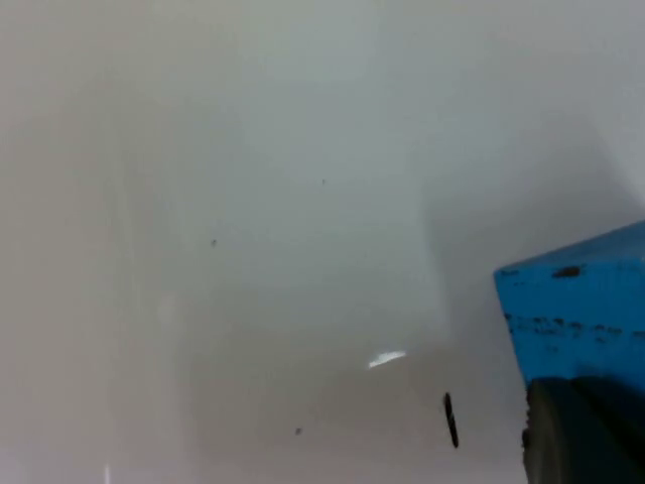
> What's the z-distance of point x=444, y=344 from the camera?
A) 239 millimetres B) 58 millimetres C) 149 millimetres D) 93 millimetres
C) 149 millimetres
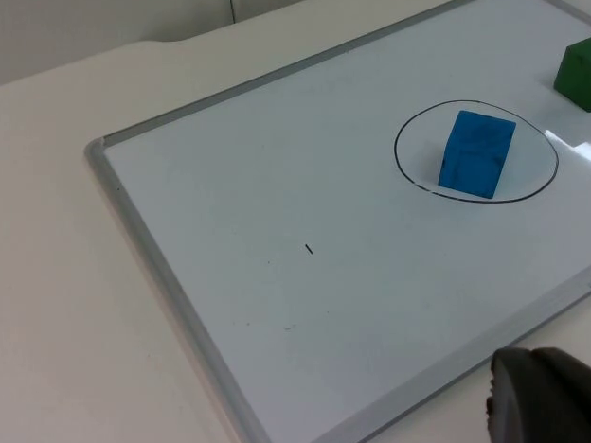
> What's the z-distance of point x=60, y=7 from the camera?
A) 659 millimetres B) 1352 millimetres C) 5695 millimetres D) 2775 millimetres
A) 659 millimetres
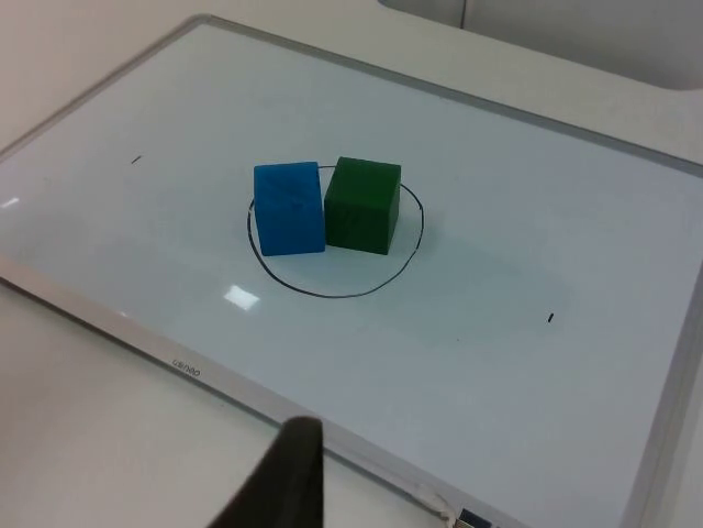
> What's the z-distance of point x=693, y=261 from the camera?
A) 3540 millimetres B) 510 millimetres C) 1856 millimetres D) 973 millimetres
B) 510 millimetres
